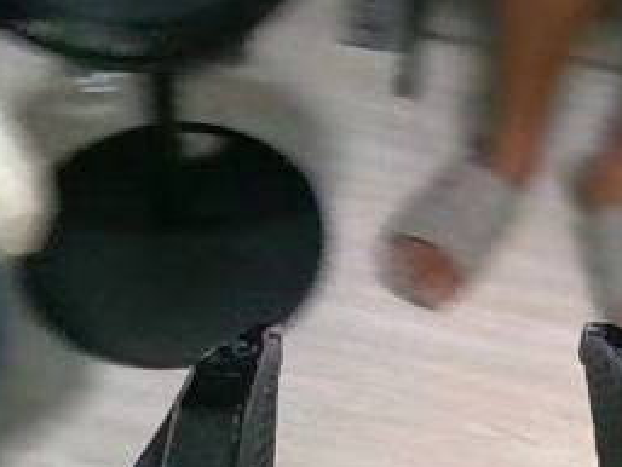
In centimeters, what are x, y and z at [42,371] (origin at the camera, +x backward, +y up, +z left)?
(-92.0, -12.9, 25.1)

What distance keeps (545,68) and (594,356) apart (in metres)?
0.879

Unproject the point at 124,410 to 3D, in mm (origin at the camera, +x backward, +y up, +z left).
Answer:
(-899, -161, 171)

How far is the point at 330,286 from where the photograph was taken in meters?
1.004

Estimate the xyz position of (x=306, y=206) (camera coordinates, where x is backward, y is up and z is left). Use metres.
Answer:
(-1.038, 0.028, 0.006)

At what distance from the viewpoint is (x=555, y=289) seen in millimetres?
1018

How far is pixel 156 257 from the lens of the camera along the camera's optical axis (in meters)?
0.978

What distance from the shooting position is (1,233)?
1.908 feet

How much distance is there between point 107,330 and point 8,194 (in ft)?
1.179

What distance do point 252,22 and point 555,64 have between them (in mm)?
342

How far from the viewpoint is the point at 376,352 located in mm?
956

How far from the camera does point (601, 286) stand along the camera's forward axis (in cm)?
99.2

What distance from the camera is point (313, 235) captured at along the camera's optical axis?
1014 millimetres

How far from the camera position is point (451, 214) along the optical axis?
3.269 ft

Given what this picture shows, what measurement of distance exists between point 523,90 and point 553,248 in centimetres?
18.8

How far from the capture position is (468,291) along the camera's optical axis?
1.011 metres
